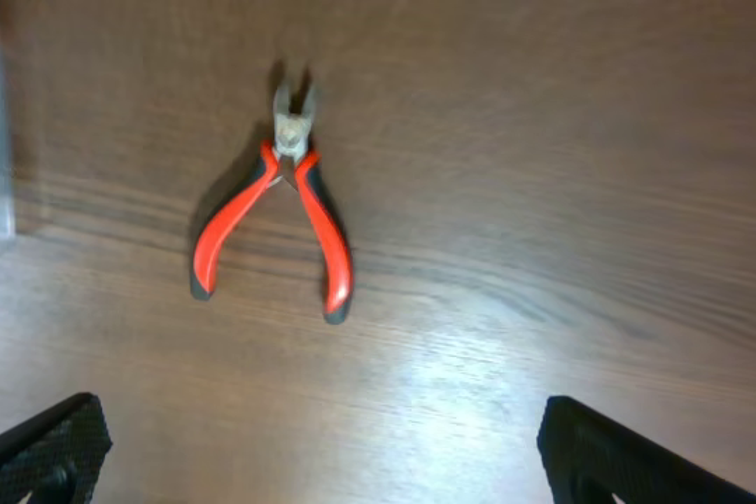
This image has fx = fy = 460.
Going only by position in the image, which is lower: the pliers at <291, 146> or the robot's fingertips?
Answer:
the robot's fingertips
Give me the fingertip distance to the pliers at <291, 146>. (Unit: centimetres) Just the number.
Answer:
11.9
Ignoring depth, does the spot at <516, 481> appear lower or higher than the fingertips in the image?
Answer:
lower
